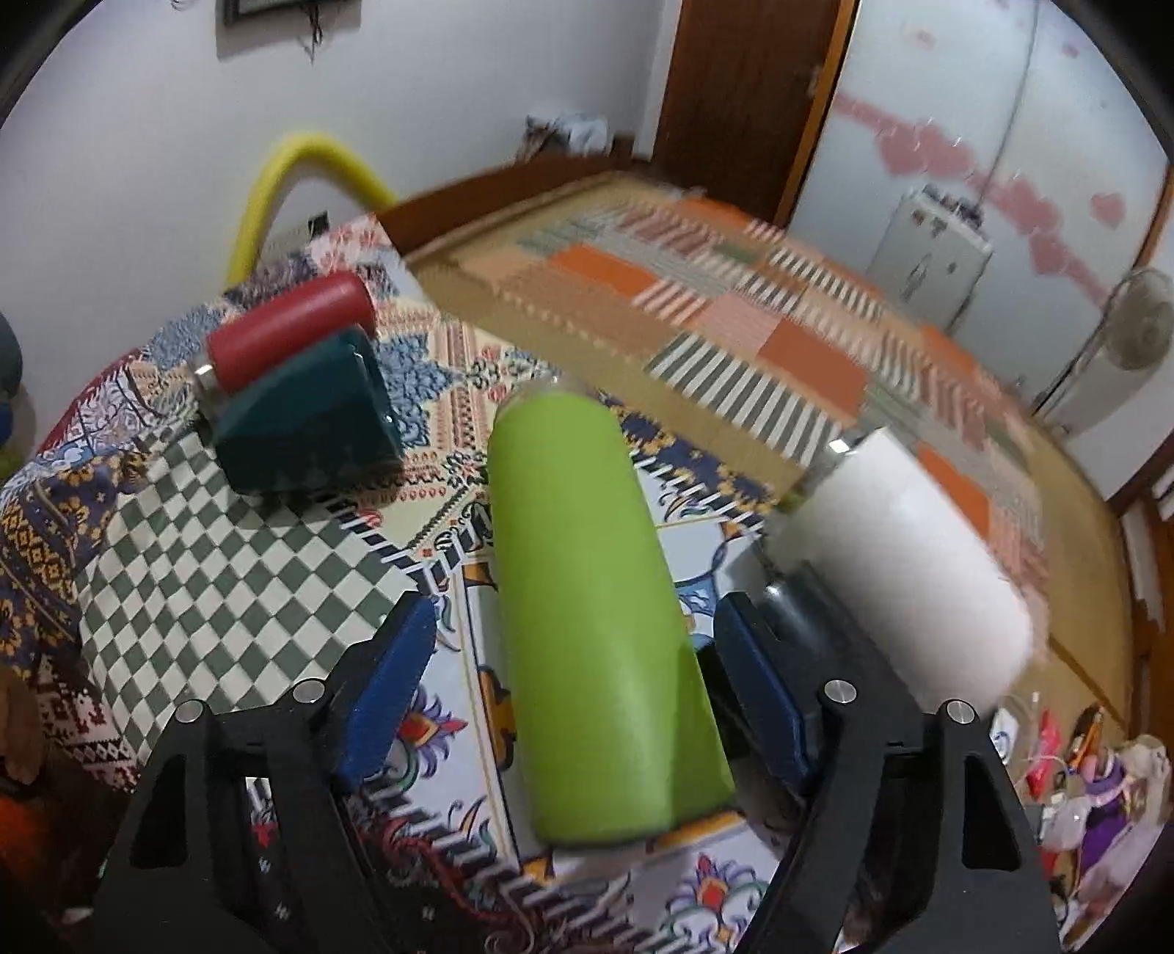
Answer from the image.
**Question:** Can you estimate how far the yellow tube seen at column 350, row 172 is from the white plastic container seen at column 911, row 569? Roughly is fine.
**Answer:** 57 inches

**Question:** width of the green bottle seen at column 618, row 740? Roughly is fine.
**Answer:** 2 inches

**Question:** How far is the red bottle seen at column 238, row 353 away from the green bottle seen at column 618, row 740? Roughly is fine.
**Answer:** 10 inches

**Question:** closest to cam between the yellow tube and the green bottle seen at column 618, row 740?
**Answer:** the green bottle

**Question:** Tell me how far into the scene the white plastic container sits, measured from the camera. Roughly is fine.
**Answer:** 5 inches

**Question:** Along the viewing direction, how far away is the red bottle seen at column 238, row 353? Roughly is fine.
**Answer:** 8 inches

